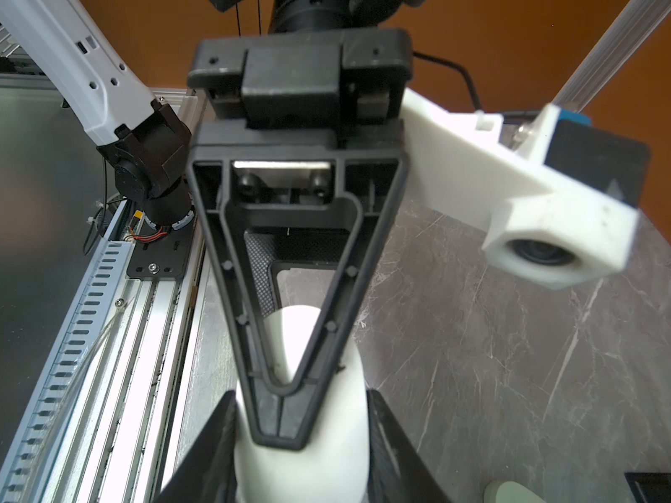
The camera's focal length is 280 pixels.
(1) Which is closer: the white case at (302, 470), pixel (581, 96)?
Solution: The white case at (302, 470) and pixel (581, 96) differ in depth, and the closer of them is the white case at (302, 470).
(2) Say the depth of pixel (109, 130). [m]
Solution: From the lens, pixel (109, 130) is about 0.240 metres away.
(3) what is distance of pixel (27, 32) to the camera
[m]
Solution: The distance between the lens and pixel (27, 32) is 0.192 metres.
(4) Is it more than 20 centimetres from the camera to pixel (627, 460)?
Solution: yes
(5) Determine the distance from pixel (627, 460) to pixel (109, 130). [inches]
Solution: Pixel (109, 130) lies at a distance from pixel (627, 460) of about 23.5 inches.
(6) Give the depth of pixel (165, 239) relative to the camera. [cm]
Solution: The range from the camera to pixel (165, 239) is 36.0 centimetres.
